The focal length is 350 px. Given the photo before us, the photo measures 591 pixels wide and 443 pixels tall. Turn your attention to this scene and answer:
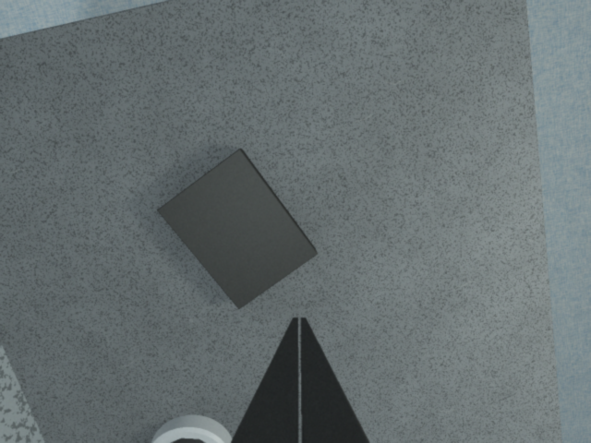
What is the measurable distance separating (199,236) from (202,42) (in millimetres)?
169

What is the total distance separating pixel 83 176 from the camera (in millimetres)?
319

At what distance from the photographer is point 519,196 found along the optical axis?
345mm

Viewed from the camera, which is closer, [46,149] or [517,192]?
[46,149]

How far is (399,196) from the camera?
33.8 cm

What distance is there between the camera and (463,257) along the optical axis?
35.5cm

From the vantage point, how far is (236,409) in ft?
1.23

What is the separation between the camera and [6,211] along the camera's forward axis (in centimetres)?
32.1

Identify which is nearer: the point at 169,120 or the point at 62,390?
the point at 169,120

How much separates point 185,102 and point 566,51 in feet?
3.91

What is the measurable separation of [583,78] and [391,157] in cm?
109.0

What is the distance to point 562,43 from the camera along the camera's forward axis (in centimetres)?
100.4

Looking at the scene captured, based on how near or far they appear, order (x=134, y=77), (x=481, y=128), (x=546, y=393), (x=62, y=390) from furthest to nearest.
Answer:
1. (x=546, y=393)
2. (x=62, y=390)
3. (x=481, y=128)
4. (x=134, y=77)

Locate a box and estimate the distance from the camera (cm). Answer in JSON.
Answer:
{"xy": [238, 229], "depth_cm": 31.4}

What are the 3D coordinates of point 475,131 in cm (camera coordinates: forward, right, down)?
(33.0, 17.0, -8.5)

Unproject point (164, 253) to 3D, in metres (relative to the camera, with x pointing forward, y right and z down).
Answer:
(0.337, -0.126, 0.031)

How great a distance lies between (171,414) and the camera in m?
0.37

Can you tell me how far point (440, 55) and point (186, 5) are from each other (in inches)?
8.98
